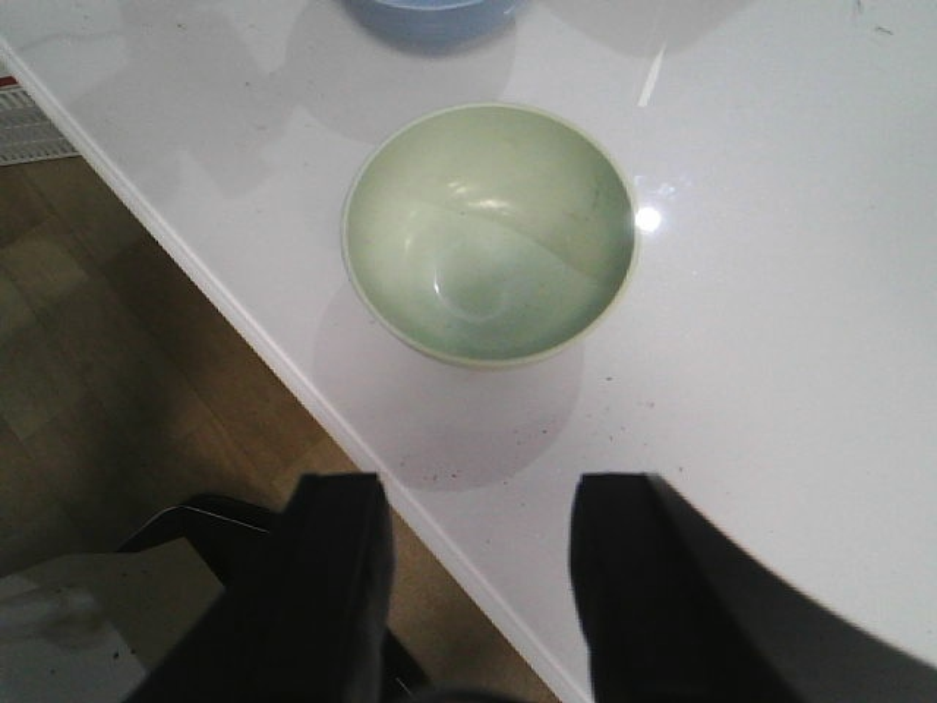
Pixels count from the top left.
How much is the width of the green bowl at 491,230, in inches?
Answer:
about 5.1 in
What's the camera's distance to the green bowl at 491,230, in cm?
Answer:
about 37.1 cm
